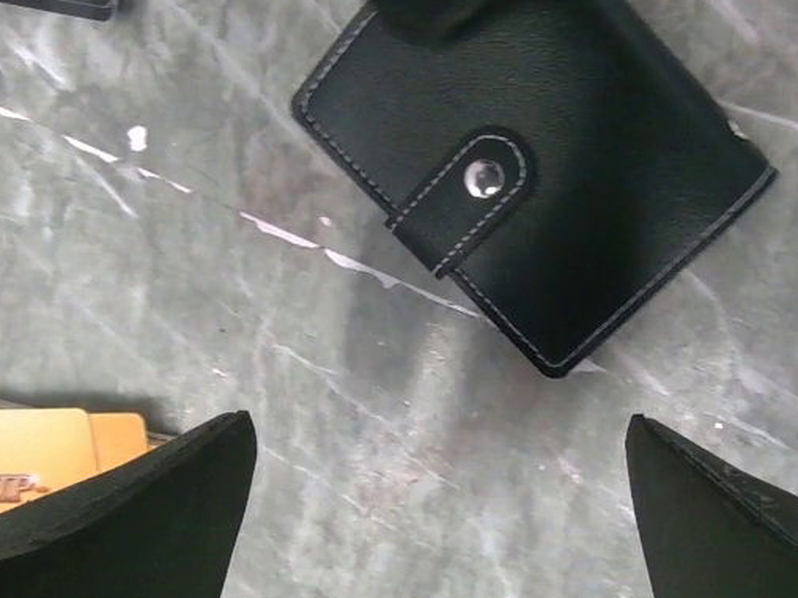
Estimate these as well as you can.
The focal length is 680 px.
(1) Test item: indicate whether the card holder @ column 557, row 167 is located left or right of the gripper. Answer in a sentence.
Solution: The side of the gripper that the card holder @ column 557, row 167 is on is the right.
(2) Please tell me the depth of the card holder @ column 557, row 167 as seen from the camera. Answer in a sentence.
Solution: The card holder @ column 557, row 167 lies at roughly 17.1 centimetres from the camera.
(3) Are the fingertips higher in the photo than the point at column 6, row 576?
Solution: Yes.
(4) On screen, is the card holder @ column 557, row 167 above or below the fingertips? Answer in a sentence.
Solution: The card holder @ column 557, row 167 appears above the fingertips in the photo.
